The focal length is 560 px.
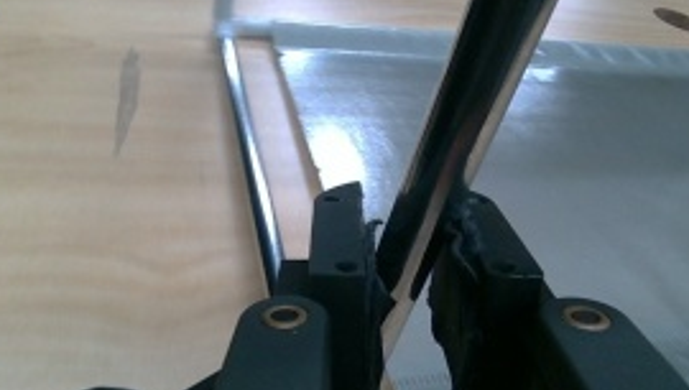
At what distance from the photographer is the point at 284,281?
89 mm

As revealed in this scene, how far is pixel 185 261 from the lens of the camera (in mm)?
204

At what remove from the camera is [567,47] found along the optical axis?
0.42 metres

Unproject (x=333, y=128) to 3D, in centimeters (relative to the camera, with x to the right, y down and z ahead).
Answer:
(-0.6, -3.3, 28.3)

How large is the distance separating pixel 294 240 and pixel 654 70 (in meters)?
0.34

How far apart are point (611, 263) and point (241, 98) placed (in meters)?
0.19

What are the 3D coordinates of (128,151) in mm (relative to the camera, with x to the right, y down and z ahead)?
(-94, -19, 241)

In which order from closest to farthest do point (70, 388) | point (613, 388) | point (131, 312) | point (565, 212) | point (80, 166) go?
point (613, 388)
point (70, 388)
point (131, 312)
point (80, 166)
point (565, 212)

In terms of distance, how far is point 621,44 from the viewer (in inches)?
17.38

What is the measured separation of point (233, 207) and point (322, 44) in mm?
156

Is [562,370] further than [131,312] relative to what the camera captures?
No

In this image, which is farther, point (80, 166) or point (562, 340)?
point (80, 166)

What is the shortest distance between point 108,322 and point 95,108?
0.12m

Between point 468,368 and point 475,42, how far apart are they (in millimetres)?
47

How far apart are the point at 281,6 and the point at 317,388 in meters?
0.35

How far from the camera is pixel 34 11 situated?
1.021 ft

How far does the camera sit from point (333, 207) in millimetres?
99

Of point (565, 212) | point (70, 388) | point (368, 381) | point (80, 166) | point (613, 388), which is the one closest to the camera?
point (613, 388)

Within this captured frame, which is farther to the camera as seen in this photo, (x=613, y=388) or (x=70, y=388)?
(x=70, y=388)

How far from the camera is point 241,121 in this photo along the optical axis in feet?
0.89

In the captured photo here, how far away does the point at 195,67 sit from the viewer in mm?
301

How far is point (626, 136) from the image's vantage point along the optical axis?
33.5cm

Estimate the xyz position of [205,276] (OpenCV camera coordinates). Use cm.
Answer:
(-5.1, 3.0, 20.0)
